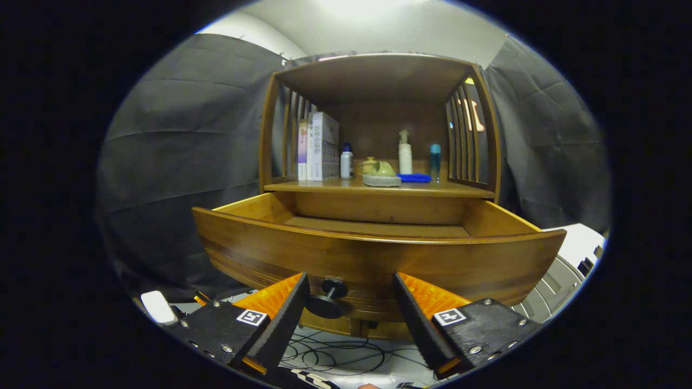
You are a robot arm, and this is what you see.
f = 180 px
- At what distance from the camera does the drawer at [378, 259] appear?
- 14.0 cm
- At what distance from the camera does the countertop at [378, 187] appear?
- 35.1 cm
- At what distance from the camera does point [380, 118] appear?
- 63.1 cm
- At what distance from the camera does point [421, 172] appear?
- 63.7 cm
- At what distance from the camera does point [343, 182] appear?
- 44.6 cm
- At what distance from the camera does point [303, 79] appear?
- 40.8 cm
